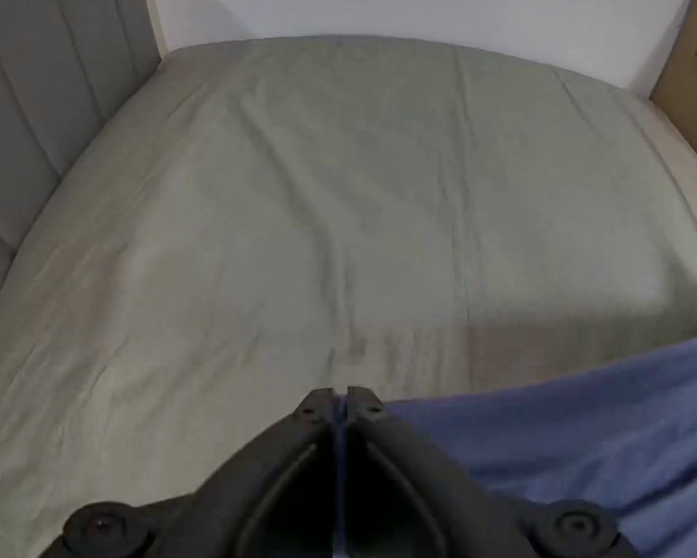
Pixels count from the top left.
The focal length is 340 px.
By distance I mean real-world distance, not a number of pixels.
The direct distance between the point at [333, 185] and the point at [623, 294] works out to 37.7 cm.
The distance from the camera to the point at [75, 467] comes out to 20.6 cm.
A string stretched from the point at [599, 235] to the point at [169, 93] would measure 81.0 cm.
